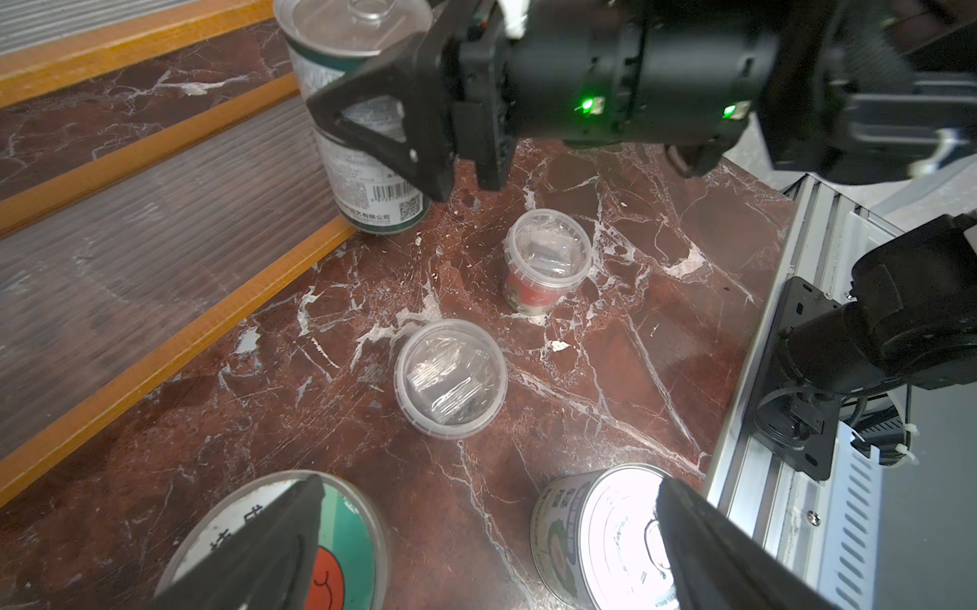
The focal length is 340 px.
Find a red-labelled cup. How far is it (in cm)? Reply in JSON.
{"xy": [547, 242], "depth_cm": 27.4}
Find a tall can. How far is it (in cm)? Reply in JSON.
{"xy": [337, 32], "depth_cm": 16.7}
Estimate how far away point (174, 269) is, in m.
0.271
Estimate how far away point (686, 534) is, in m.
0.080
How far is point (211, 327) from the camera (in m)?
0.233
